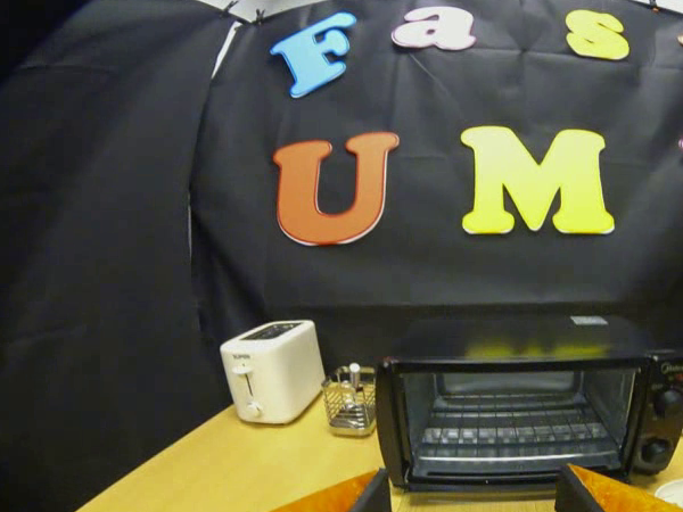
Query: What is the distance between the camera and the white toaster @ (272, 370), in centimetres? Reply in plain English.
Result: The camera is separated from the white toaster @ (272, 370) by 56.6 centimetres.
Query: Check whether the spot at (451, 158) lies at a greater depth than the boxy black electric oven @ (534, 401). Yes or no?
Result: Yes
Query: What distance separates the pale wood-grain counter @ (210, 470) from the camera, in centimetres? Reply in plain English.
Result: The pale wood-grain counter @ (210, 470) appears at a camera distance of 42.9 centimetres.
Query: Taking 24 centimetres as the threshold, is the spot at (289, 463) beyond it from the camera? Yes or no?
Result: Yes
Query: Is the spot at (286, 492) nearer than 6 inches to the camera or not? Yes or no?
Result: No
